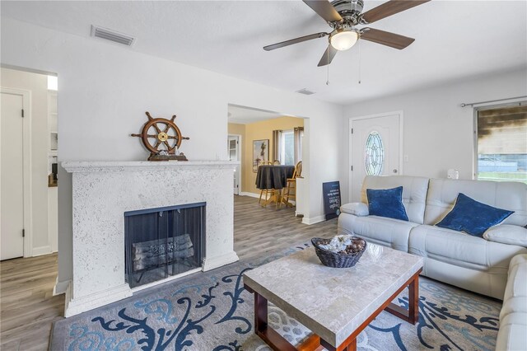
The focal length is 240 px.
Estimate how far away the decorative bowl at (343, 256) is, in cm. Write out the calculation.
Opposite edges: (311, 243), (366, 242)
True size ≈ 37.2 cm
Size in pixels = sqrt((366 - 311)^2 + (243 - 242)^2) = 55 px
Distance = focal length * true size / size in pixels = 240 * 37.2 / 55 = 162.3 cm
